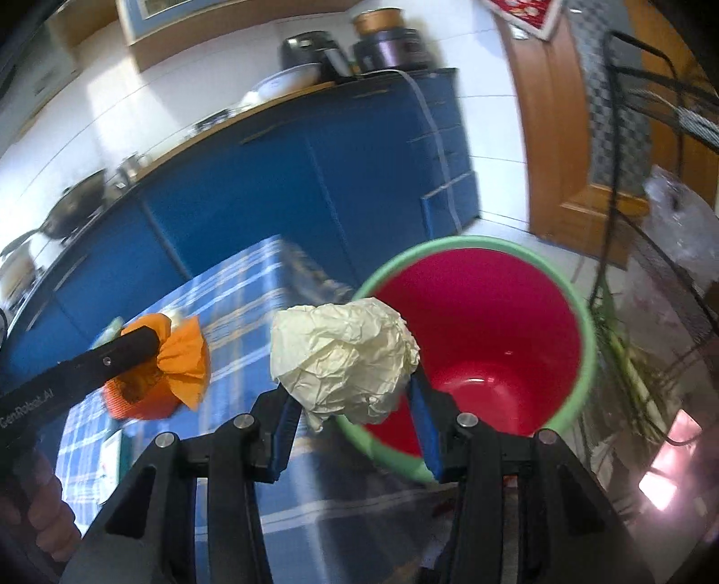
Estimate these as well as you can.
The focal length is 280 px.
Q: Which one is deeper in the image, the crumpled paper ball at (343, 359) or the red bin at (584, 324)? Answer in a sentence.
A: The red bin is further away.
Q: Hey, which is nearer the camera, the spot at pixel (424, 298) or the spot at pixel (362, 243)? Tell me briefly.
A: Closer: the spot at pixel (424, 298)
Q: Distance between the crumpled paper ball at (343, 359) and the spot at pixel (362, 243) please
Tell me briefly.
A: About 34.9 inches apart.
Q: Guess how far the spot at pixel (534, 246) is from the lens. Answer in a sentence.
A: I'd estimate 40.4 inches.
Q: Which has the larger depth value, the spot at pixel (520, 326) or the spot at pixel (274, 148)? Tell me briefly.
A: The spot at pixel (274, 148).
